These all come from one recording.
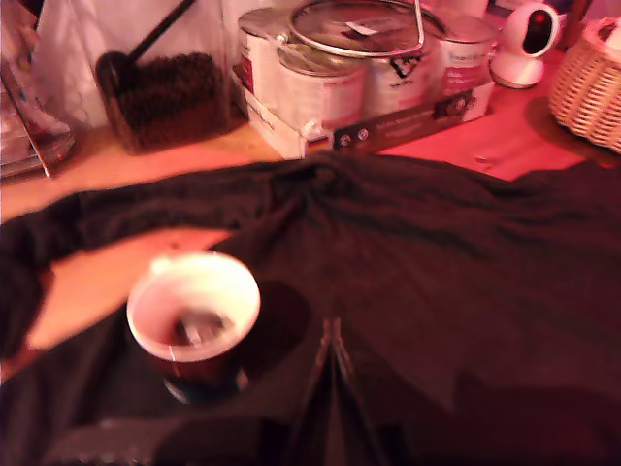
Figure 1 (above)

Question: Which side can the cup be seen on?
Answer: Left

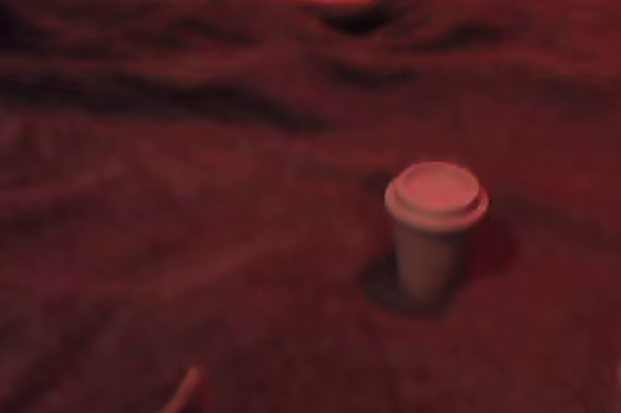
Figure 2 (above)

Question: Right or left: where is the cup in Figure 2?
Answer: Right

